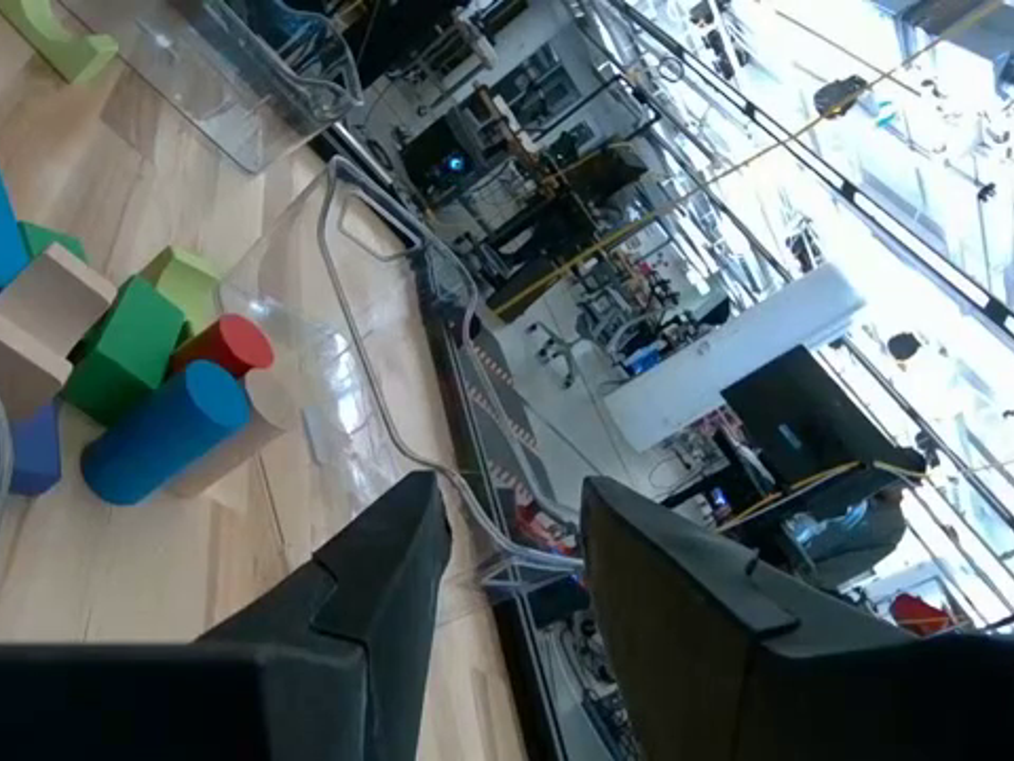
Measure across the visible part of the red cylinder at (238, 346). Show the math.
Physical span ≈ 3.6 cm
Edges: (184, 343), (270, 348)
Span in pixels = √((270 - 184)² + (348 - 343)²) = 86 px
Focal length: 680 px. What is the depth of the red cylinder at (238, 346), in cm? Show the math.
Distance from the camera = focal length × physical span / span in pixels = 680 × 3.6 / 86 = 28.5 cm
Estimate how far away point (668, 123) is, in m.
4.510
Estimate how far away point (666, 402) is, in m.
4.366
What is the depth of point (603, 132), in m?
4.561
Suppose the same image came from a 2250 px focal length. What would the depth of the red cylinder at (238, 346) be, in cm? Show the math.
Distance from the camera = focal length × physical span / span in pixels = 2250 × 3.6 / 86 = 94.2 cm
